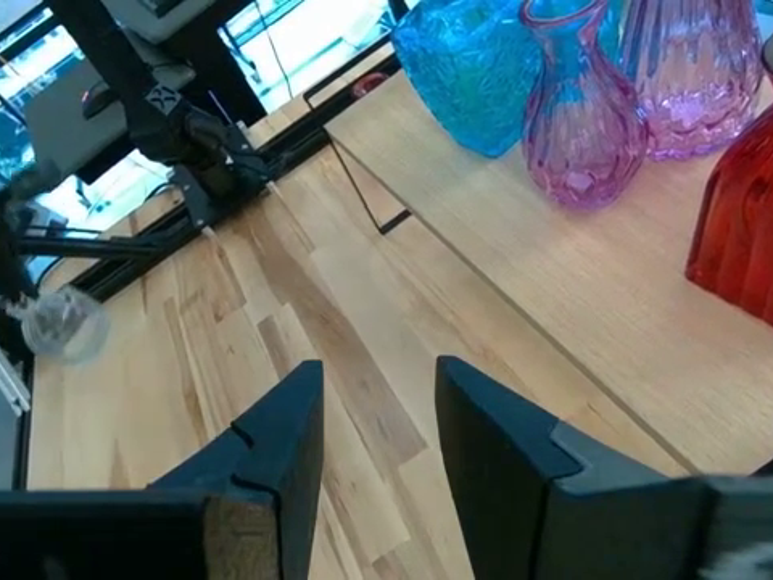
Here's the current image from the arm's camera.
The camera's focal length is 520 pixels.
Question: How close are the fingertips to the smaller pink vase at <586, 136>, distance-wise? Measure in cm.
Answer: The smaller pink vase at <586, 136> is 20.6 cm away.

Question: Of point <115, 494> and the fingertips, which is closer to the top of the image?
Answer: The fingertips are nearer the top of the image than point <115, 494>.

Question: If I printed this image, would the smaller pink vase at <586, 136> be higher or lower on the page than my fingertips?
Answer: The smaller pink vase at <586, 136> is higher in the image.

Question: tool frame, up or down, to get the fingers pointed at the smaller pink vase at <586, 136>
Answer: In the gripper's frame, the vertical direction toward the smaller pink vase at <586, 136> is up.

